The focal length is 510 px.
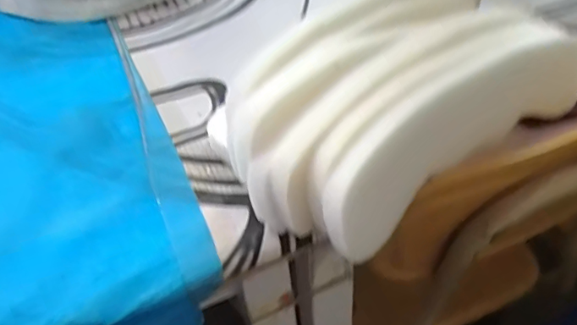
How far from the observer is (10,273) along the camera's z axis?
36.6 cm

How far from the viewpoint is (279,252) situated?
0.356 m

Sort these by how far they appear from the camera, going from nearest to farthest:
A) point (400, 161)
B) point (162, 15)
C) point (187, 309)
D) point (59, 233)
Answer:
point (400, 161) < point (187, 309) < point (59, 233) < point (162, 15)

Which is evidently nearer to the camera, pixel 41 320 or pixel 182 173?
pixel 41 320

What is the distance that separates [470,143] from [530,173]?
0.164ft

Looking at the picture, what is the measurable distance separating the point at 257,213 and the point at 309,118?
0.082m

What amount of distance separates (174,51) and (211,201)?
0.290 m

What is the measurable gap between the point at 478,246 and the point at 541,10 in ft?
1.172

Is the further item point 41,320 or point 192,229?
point 192,229

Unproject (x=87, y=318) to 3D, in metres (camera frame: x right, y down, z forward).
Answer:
(-0.124, 0.097, 0.325)

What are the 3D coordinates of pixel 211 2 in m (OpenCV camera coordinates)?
(-0.096, -0.201, 0.656)

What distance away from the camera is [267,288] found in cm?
40.3

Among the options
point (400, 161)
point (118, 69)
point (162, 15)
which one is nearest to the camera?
point (400, 161)

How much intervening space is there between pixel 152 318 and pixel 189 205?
8.9 centimetres

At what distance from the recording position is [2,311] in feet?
1.101

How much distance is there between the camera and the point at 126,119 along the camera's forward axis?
1.599ft

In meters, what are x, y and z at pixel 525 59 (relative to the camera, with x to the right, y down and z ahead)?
(0.169, -0.073, 0.353)

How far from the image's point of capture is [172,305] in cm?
34.2

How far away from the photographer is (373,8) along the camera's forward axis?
399 mm

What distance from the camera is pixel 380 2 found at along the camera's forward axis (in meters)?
0.402

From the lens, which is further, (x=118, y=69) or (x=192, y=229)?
(x=118, y=69)

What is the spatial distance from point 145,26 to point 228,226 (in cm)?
35.9

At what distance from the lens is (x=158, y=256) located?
35.3cm
